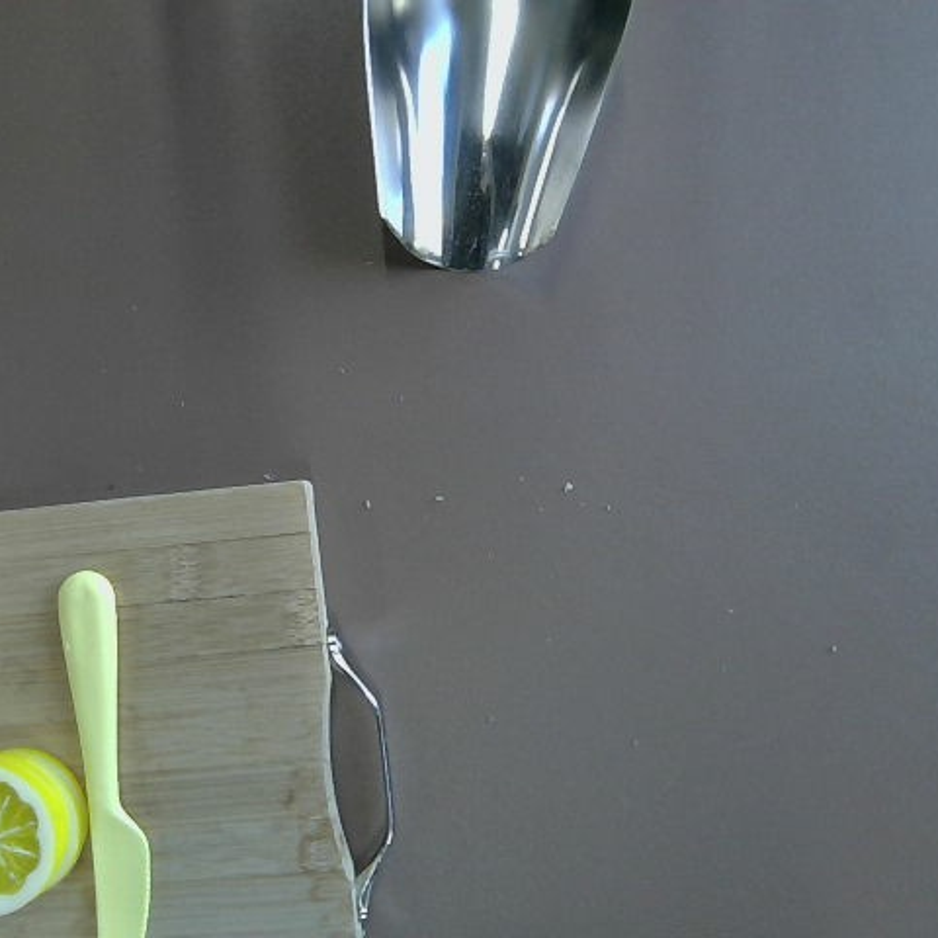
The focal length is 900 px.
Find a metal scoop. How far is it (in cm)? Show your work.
Position in the image: (483, 86)
Edge pixels: (372, 134), (589, 134)
Apparent size = 589 − 372 = 217 px
Physical size ≈ 8.1 cm
Distance from the camera = focal length × physical size / apparent size = 900 × 8.1 / 217 = 33.6 cm
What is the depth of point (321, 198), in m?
0.37
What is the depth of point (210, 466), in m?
0.37
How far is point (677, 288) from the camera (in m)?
0.36
